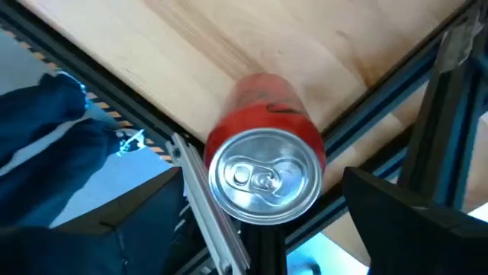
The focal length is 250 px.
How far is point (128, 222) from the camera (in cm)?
6.4
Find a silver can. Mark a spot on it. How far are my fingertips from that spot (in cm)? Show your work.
Where the fingertips would meet: pixel (267, 180), depth ≈ 10.9 cm
Silver can: pixel (264, 171), depth ≈ 12.1 cm
Forward = object depth − fingertip depth = 12.1 − 10.9 = 1.2 cm
Right of the fingertips ≈ 0.0 cm
Down from the fingertips ≈ -0.2 cm
Distance = √(forward² + right² + down²) = √(1.2² + 0.0² + (-0.2)²) = 1.2 cm
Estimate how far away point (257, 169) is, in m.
0.120
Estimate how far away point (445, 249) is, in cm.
5.8
